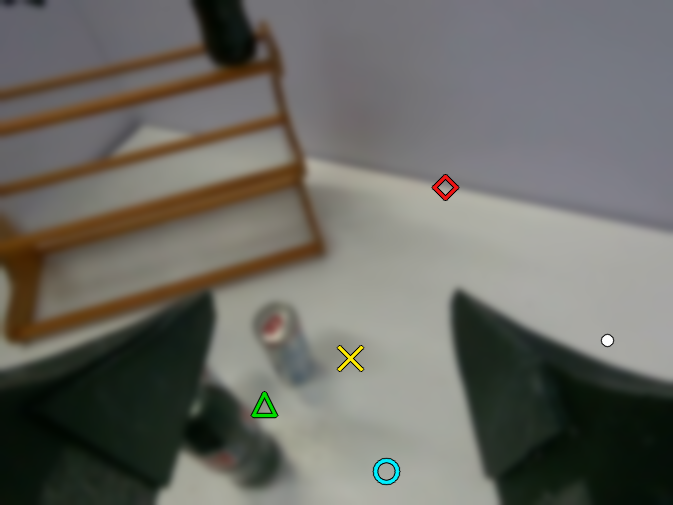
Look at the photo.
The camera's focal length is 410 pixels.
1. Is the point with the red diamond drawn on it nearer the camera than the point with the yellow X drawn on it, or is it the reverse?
The point with the yellow X drawn on it.
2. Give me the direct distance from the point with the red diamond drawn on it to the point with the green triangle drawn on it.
48.2 centimeters.
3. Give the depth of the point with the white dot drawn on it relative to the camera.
55.6 centimeters.
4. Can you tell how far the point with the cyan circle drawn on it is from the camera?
48.0 centimeters.
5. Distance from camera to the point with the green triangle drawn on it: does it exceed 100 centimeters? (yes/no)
No.
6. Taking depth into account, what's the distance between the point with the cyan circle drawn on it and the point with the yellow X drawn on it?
14.8 centimeters.
